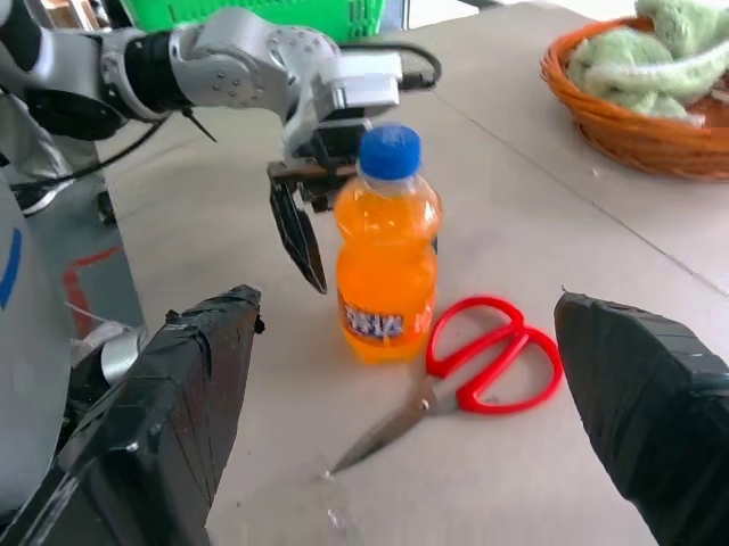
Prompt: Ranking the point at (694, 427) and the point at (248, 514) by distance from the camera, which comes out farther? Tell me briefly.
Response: The point at (248, 514) is further.

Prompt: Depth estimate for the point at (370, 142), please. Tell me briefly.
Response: 0.208 metres or so.

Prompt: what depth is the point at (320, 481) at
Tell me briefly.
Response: About 0.240 metres from the camera.

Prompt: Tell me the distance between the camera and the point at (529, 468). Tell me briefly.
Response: Around 0.245 metres.

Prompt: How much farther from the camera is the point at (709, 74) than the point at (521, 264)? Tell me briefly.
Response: It's 0.097 metres deeper.

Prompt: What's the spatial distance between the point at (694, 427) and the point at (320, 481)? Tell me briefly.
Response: My estimate is 0.211 metres.

